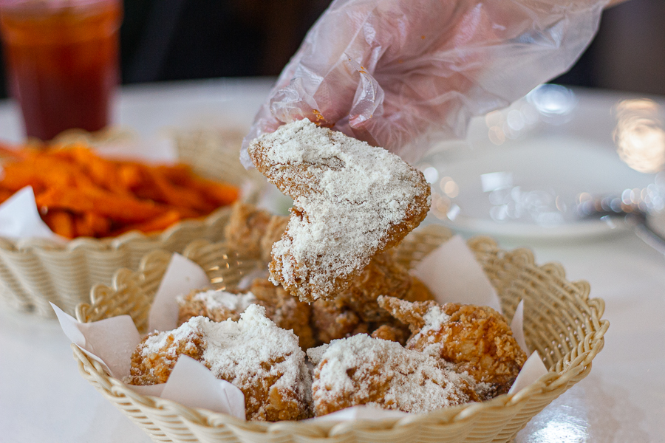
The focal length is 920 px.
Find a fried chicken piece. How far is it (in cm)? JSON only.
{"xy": [235, 362], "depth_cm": 41.6}
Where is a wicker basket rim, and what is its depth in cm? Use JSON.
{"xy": [381, 424], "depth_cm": 36.2}
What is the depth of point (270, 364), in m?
0.415
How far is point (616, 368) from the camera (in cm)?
50.7
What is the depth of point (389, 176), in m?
0.411
